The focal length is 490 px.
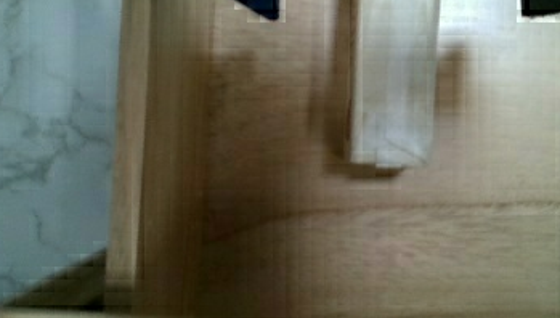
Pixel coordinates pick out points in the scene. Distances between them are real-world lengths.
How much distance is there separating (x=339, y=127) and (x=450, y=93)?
0.168 feet

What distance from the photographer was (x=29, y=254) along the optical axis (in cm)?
26.0

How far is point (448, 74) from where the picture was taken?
0.708 ft

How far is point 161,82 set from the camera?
15.3cm

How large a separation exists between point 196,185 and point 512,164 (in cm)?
13.7

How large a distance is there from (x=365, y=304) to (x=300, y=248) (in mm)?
37

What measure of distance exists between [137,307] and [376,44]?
0.402 feet

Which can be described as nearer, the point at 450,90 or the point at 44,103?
the point at 450,90

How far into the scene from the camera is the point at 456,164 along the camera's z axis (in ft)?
0.710

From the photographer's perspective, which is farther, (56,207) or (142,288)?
(56,207)

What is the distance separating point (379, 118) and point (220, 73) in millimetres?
77

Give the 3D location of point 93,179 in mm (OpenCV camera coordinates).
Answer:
(-95, 10, 257)

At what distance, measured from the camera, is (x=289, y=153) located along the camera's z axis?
22.1 centimetres

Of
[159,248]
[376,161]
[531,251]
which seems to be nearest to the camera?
[159,248]

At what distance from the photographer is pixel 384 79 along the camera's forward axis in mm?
186

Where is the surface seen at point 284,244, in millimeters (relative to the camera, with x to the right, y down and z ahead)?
(2, 38, 221)

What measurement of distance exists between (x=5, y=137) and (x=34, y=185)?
29mm

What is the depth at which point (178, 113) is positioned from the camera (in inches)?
6.84

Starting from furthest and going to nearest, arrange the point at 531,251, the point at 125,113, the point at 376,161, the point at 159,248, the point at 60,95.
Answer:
the point at 60,95, the point at 531,251, the point at 376,161, the point at 159,248, the point at 125,113

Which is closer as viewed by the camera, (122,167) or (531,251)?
(122,167)

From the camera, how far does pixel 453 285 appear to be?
216mm

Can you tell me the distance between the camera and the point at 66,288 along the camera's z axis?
0.492 ft

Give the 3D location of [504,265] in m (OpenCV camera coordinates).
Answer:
(0.098, 0.047, 0.215)
